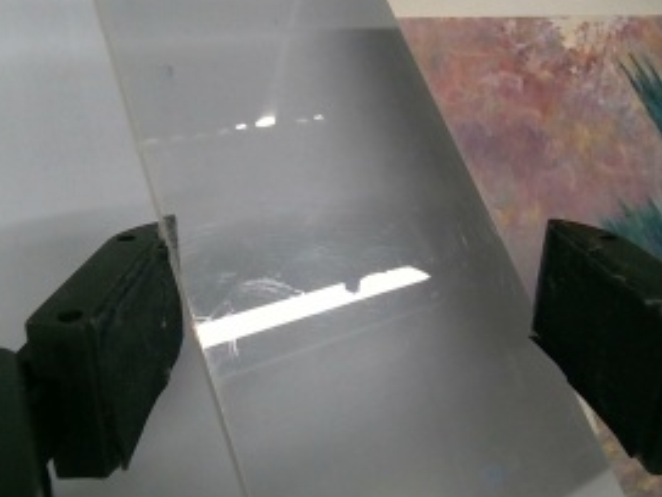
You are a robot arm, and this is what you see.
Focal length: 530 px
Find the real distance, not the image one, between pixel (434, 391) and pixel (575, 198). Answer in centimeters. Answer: 6.2 cm
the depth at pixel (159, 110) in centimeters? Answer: 12.8 cm
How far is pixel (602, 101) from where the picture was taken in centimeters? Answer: 14.8 cm
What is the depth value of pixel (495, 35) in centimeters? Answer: 14.1 cm
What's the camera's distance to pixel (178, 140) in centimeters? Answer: 12.8 cm
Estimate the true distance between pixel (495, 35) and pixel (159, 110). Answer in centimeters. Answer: 8.9 cm
